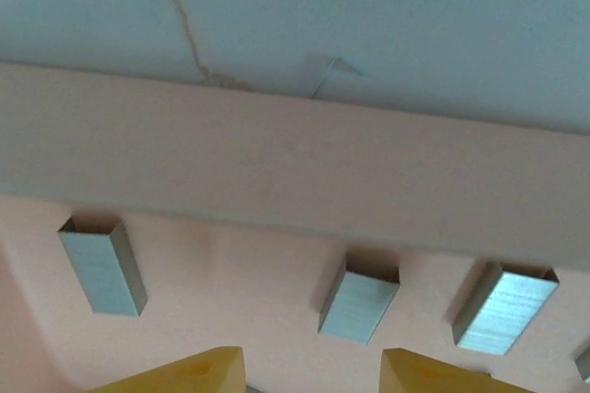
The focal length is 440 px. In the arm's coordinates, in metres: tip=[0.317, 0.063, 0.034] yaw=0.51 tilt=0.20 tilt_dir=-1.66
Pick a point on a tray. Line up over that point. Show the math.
Tray: at (287, 156)
Where the gripper would land: (320, 320)
Error right in the picture: about -0.004 m
Error up in the picture: about 0.050 m
Picture right, in the arm's axes = (cos(yaw), sin(yaw)) = (cos(0.51), sin(0.51)) = (0.873, 0.488)
Picture up, in the arm's axes = (-sin(yaw), cos(yaw)) = (-0.488, 0.873)
Move = error right * picture right + error up * picture up = -0.004 * (0.873, 0.488) + 0.050 * (-0.488, 0.873) = (-0.028, 0.042) m
Goal = tip + move = (0.317, 0.063) + (-0.028, 0.042) = (0.289, 0.105) m
Length of the move = sqrt((-0.028)^2 + 0.042^2) = 0.050 m
Lined up already (within 0.02 m)? 0.050 >= 0.02, so no
